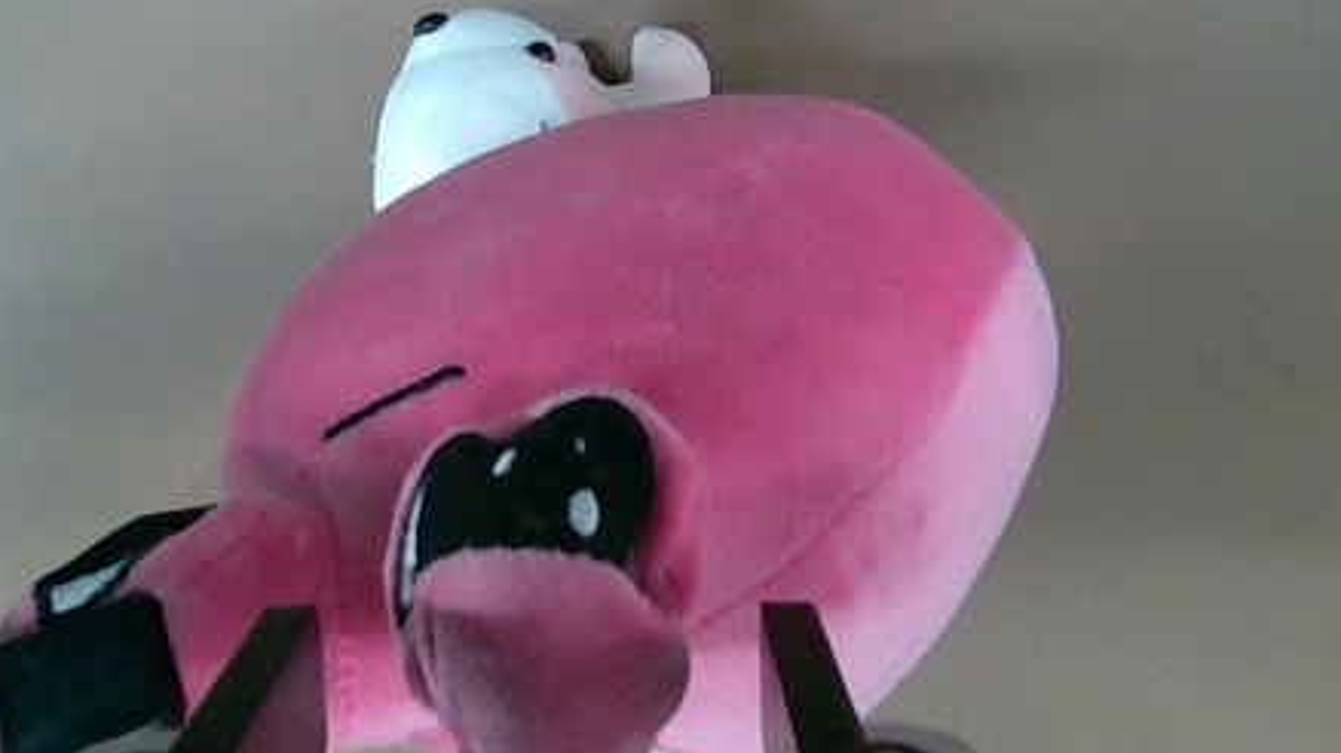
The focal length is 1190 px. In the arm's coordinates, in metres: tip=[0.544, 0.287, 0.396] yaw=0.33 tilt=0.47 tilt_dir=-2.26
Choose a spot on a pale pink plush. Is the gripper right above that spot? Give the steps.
Pale pink plush: at (815, 316)
Going straight down, the gripper lands at: (543, 646)
Error right in the image ≈ 0.022 m
Error up in the image ≈ 0.026 m
Image right, in the arm's axes = (cos(yaw), sin(yaw)) = (cos(0.33), sin(0.33)) = (0.946, 0.324)
Image up, in the arm's axes = (-sin(yaw), cos(yaw)) = (-0.324, 0.946)
Move = error right · image right + error up · image up = 0.022 · (0.946, 0.324) + 0.026 · (-0.324, 0.946) = (0.012, 0.032) m
New position = tip + move = (0.544, 0.287) + (0.012, 0.032) = (0.556, 0.319) m
Distance to move = √(0.012² + 0.032²) = 0.034 m
Lined up (within 0.02 m)? 0.034 ≥ 0.02, so no
